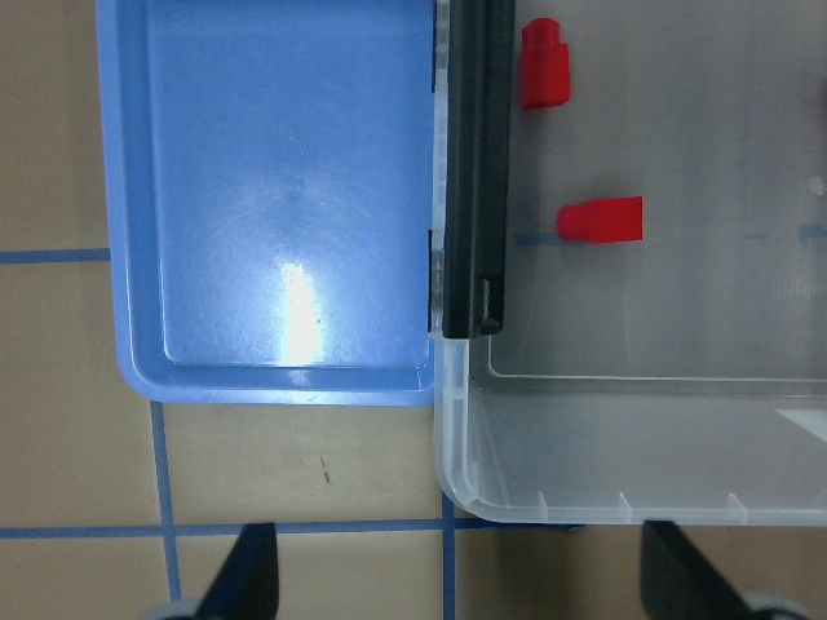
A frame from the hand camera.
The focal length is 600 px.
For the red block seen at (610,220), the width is 2.9 centimeters.
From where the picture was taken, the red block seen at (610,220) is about 42.6 centimeters away.
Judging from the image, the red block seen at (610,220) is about 6.0 centimeters long.
